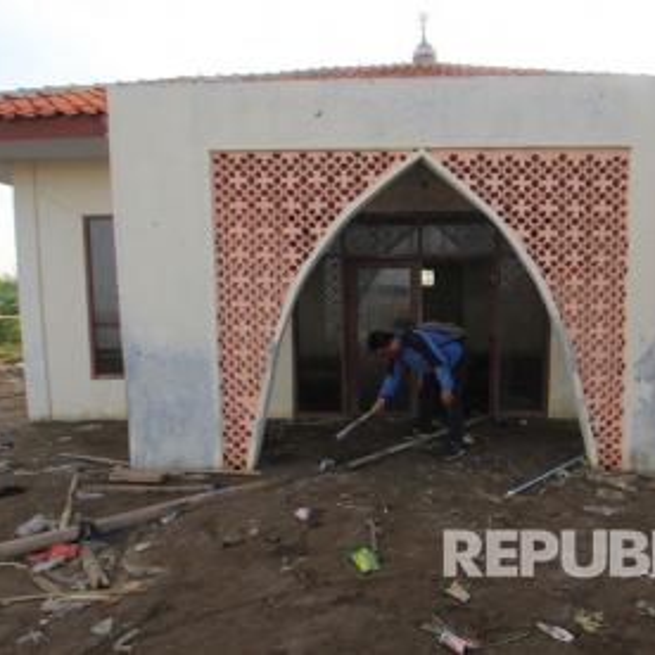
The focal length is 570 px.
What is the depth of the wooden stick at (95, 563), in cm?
370.2
